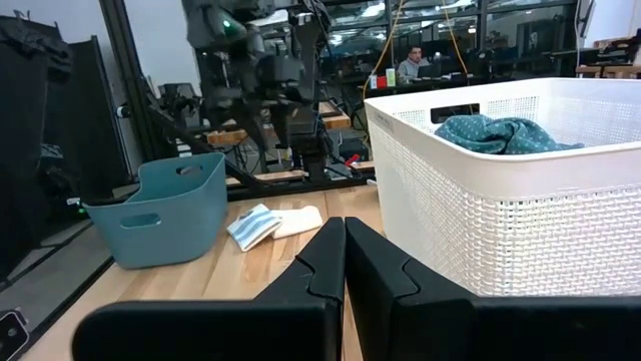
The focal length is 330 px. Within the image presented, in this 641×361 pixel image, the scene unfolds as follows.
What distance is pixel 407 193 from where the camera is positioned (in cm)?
33.4

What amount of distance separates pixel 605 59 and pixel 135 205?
4.344 m

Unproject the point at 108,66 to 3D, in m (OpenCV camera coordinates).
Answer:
(-2.258, -1.221, 3.478)

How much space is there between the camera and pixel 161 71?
3.571 m

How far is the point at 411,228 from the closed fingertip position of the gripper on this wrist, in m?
0.248

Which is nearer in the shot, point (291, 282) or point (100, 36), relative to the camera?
point (291, 282)

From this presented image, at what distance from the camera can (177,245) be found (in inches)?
19.95

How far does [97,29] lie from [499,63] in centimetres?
475.4

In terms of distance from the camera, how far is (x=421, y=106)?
514 mm

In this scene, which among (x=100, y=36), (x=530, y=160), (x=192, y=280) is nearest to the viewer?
(x=530, y=160)

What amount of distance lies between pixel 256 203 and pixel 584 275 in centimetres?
62.2

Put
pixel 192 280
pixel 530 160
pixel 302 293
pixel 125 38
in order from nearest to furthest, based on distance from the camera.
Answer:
pixel 302 293
pixel 530 160
pixel 192 280
pixel 125 38

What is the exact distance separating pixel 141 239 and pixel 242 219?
17.6 cm

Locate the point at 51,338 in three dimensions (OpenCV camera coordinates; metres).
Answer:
(-0.324, 0.191, 0.392)

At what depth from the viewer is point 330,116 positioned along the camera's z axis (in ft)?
6.007

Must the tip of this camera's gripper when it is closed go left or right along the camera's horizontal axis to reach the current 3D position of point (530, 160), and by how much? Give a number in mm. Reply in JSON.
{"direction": "right", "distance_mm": 96}

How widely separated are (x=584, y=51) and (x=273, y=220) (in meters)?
4.254

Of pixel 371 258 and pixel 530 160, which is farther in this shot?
pixel 530 160

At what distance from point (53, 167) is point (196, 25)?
53.5 cm

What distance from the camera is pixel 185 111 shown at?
2036mm

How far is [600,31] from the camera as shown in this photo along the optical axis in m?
3.418

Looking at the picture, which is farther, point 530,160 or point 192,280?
point 192,280

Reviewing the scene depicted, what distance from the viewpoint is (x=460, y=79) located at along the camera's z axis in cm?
443.2

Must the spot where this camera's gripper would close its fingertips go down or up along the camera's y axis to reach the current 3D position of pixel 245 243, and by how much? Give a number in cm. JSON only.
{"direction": "down", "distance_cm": 8.7}

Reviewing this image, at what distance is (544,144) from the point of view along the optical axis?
0.296m

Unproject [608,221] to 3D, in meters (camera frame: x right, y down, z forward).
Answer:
(0.160, 0.022, 0.178)

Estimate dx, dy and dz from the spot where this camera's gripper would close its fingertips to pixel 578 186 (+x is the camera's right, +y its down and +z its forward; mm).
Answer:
(125, -16, 60)
